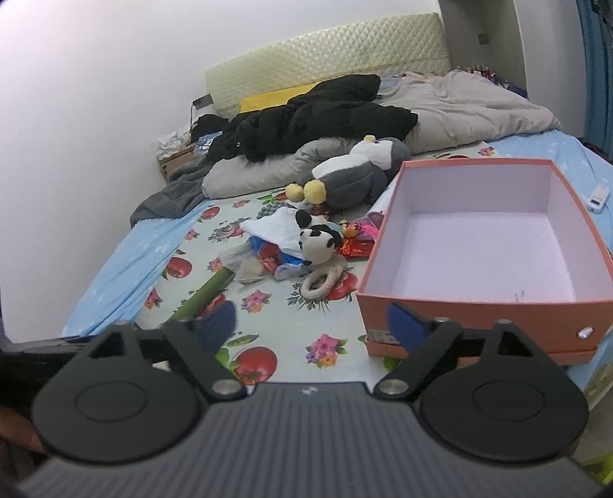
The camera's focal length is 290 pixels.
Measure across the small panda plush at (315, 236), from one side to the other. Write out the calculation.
Physical span ≈ 7.3 cm
Edges: (299, 238), (340, 233)
Span in the image = sqrt((340 - 299)^2 + (238 - 233)^2) = 41 px
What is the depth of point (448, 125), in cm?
74.6
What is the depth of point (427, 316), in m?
0.260
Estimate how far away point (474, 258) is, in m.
0.420
